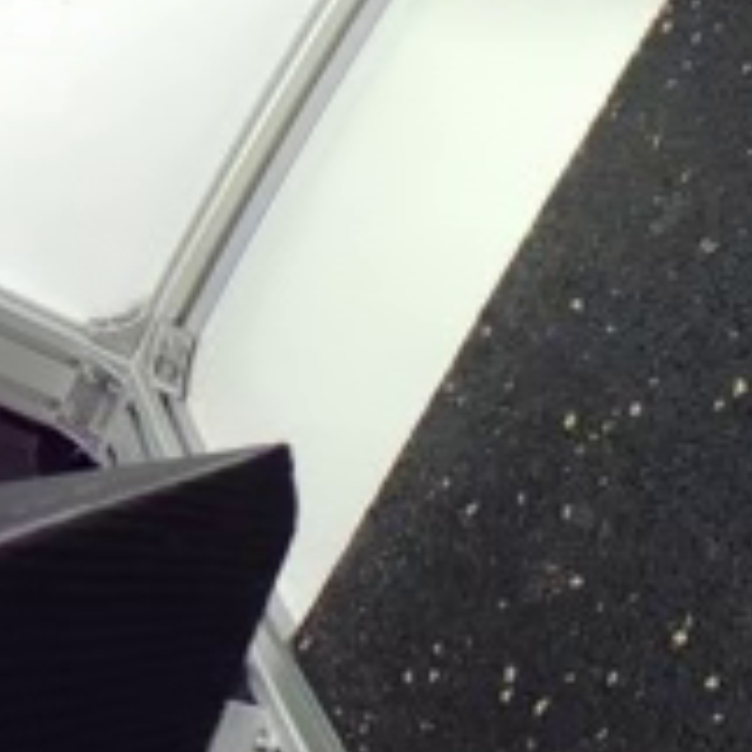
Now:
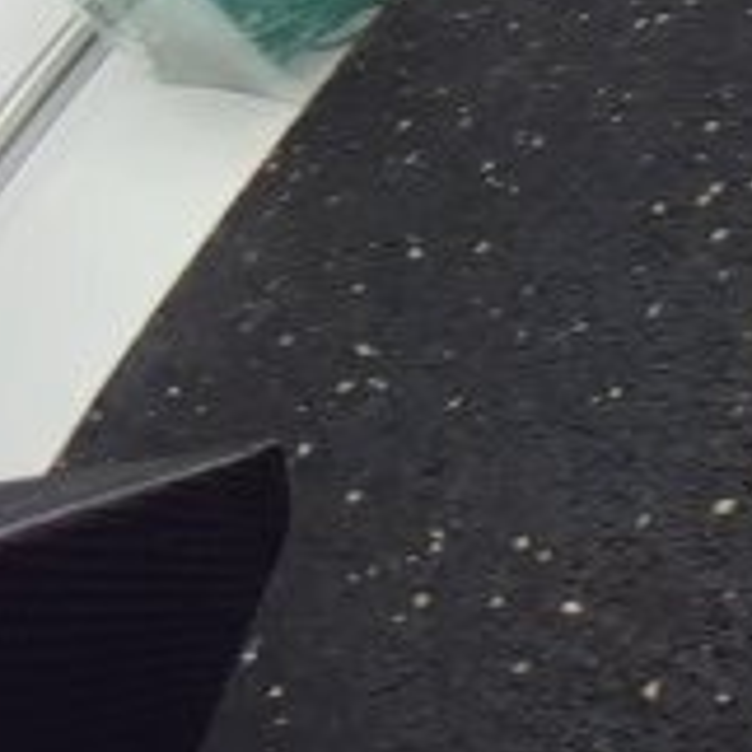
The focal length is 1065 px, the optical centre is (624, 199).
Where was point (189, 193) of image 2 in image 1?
[572, 52]
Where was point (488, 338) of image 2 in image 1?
out of view
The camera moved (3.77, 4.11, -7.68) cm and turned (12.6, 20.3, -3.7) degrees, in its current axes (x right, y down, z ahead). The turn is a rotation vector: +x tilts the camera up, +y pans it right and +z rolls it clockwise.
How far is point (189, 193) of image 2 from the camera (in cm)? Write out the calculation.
Match in image 1: (572, 52)
Lens distortion: too large to triangulate
Depth: about 61.0 cm
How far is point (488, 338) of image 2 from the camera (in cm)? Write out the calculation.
Match in image 1: out of view, so can't triangulate
Depth: about 41.4 cm
